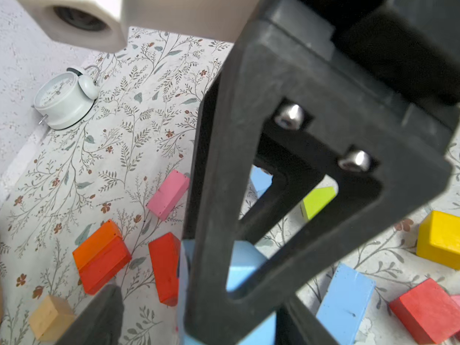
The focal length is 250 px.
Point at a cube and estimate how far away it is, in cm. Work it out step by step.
Position in the image: (449, 235)
Endpoints: (443, 264), (457, 216)
Size in the image = √((457 - 443)² + (264 - 216)²) = 50 px
True size ≈ 3.9 cm
Depth = focal length · true size / size in the image = 250 · 3.9 / 50 = 19.5 cm
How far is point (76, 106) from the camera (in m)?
0.48
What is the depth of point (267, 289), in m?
0.07
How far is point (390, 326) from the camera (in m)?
0.20
